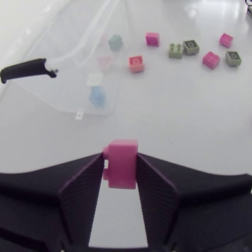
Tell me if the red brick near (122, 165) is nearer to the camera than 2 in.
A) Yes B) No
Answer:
B
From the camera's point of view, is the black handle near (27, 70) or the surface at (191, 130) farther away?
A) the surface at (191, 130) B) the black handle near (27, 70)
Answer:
A
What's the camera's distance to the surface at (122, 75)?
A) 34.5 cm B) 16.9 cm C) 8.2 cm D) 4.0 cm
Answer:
A
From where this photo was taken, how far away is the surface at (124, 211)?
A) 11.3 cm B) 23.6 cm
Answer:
B
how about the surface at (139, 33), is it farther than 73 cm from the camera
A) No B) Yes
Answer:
A
